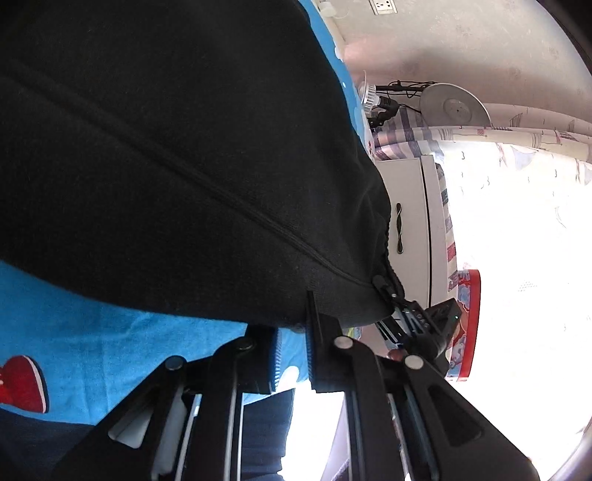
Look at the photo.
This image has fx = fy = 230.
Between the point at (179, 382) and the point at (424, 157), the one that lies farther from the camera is the point at (424, 157).
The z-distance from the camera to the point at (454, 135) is fifty-four centimetres.
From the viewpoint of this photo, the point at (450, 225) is forty-seven centimetres away.
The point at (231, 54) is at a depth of nine centimetres.
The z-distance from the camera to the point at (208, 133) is nine centimetres.
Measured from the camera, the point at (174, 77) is seven centimetres away.
